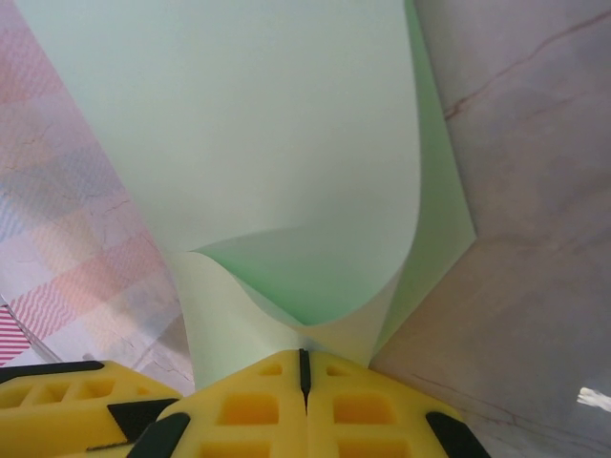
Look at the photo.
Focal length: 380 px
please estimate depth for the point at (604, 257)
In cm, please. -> 4.4 cm
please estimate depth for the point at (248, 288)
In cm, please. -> 9.5 cm
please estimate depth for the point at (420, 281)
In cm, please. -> 6.1 cm
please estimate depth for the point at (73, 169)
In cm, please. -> 13.1 cm
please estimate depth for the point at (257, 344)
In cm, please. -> 10.6 cm
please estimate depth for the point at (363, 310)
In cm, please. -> 7.2 cm
